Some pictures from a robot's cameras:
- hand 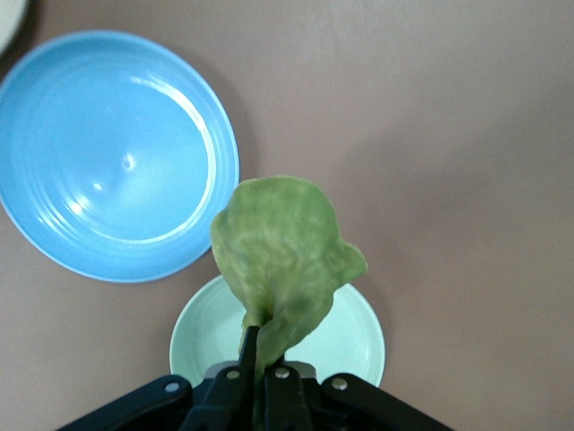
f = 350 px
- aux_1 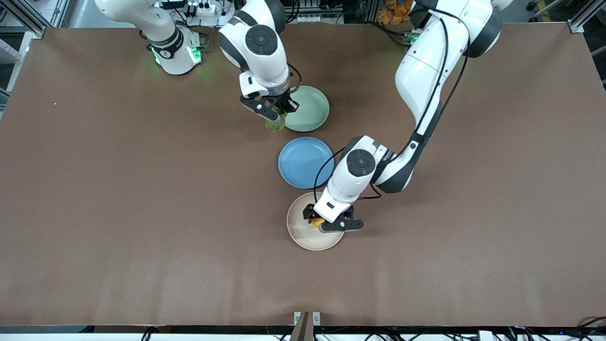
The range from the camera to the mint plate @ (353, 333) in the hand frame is 320 millimeters.
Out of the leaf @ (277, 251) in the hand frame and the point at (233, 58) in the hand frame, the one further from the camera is the point at (233, 58) in the hand frame.
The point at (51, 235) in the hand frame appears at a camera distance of 296 millimeters.
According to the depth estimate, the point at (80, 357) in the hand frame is 340 millimeters from the camera.
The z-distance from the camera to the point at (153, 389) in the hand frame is 107 millimeters.
